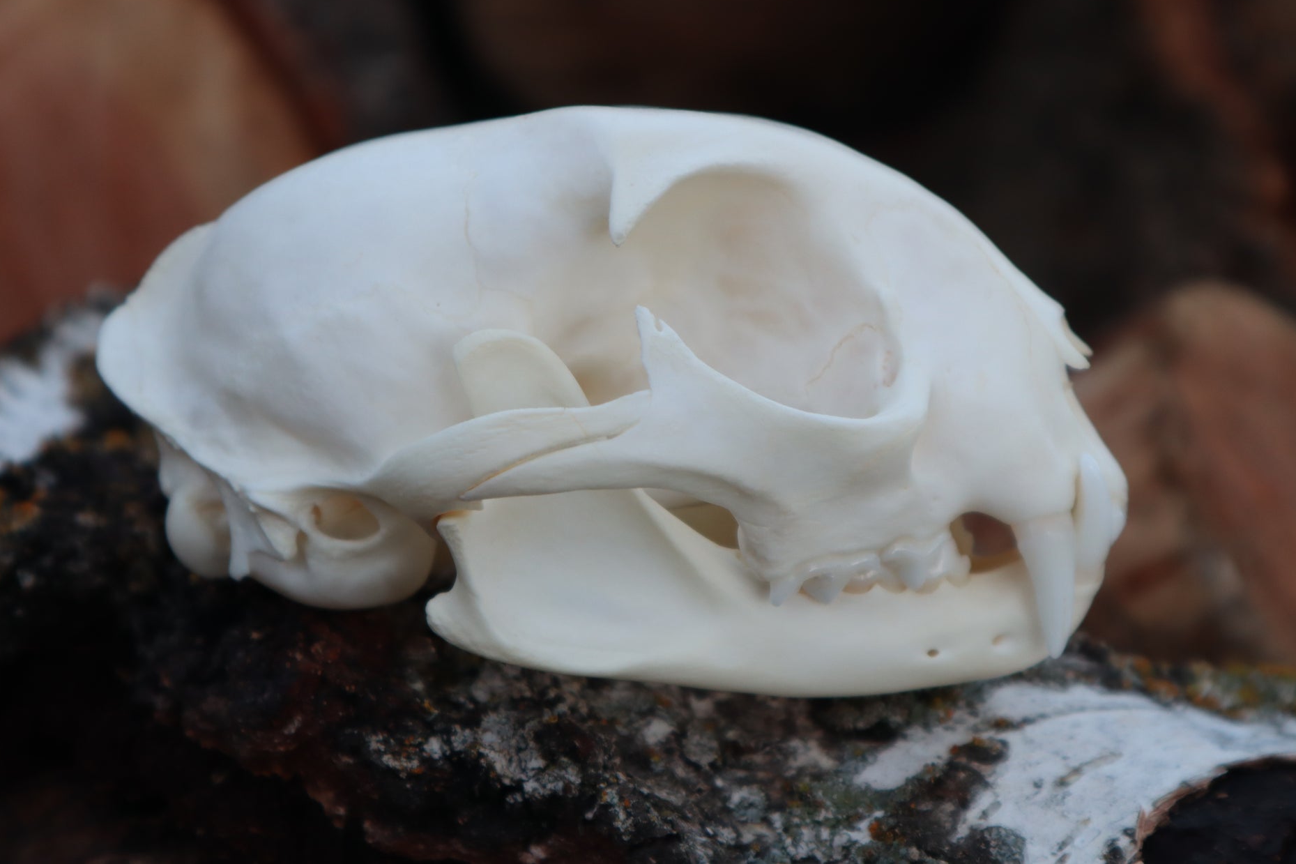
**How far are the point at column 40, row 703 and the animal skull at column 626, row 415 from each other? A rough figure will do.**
89 millimeters.

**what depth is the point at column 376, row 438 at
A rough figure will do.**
148 millimeters.

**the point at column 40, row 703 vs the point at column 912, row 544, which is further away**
The point at column 40, row 703.

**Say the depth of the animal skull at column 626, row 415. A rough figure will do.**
141 millimeters.

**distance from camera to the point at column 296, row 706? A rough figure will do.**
155 millimeters.

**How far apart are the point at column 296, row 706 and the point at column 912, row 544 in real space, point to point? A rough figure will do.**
63 millimeters.

